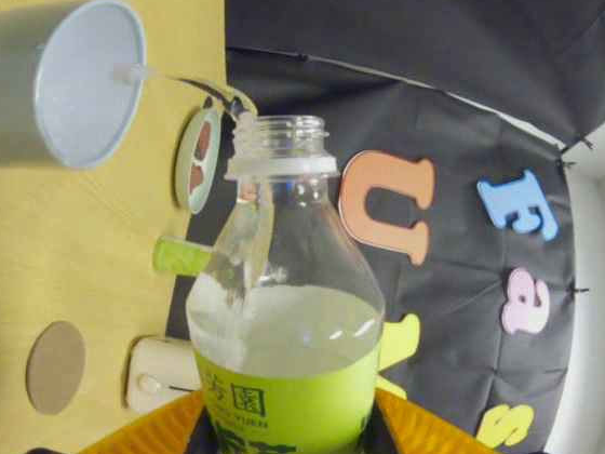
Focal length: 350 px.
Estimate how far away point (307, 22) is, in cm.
73.7
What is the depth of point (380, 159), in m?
0.930
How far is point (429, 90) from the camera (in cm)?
98.2
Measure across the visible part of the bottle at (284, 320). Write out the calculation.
Actual span ≈ 6.0 cm
Edges: (191, 343), (382, 296)
Apparent span = √((382 − 191)² + (343 − 296)²) = 197 px
